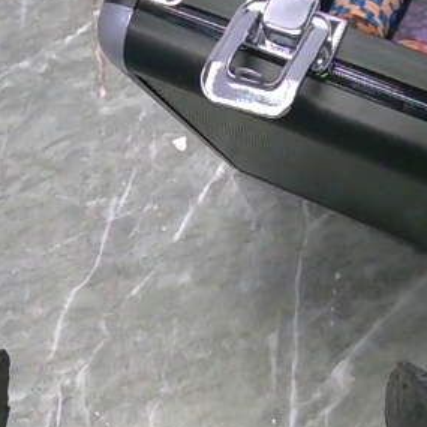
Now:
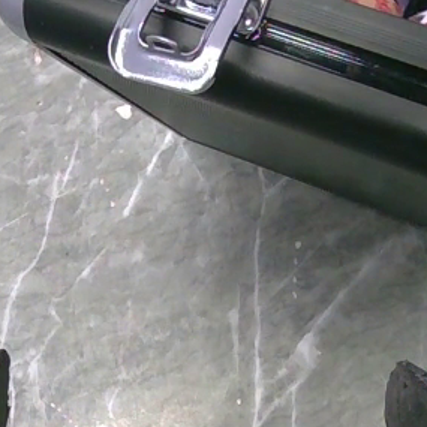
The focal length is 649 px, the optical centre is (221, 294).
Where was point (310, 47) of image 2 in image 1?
[373, 85]
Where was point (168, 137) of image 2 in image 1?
[220, 169]
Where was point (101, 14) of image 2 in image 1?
[191, 49]
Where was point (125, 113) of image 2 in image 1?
[180, 145]
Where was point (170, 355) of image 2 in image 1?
[210, 373]
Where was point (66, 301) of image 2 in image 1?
[115, 316]
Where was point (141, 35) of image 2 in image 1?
[230, 67]
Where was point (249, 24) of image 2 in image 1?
[320, 63]
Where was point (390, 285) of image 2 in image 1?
[424, 319]
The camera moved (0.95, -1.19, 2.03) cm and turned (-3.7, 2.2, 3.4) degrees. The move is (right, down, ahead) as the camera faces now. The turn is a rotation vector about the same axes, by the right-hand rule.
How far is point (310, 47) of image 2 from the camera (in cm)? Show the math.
In image 1: (373, 85)
Lens distortion: small
Without the rotation = (373, 85) rotated by (3.7, -2.2, -3.4) degrees = (336, 31)
Parallax in x = 336 - 310 = 26 px
Pixels from centre = 336 - 221 = 115 px
Depth = (focal length * move right - pixels from centre * move ahead) / parallax = (649 * 0.95 - 115 * 2.03) / 26 = (616.55 - 233.45) / 26 = 383.1 / 26 = 14.7 cm
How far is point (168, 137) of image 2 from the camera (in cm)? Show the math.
In image 1: (220, 169)
Lens distortion: small
Without the rotation = (220, 169) rotated by (3.7, -2.2, -3.4) degrees = (186, 126)
Parallax in x = 186 - 168 = 18 px
Pixels from centre = 186 - 221 = -35 px
Depth = (focal length * move right - pixels from centre * move ahead) / parallax = (649 * 0.95 - (-35) * 2.03) / 18 = (616.55 - (-71.05)) / 18 = 687.6 / 18 = 38.2 cm
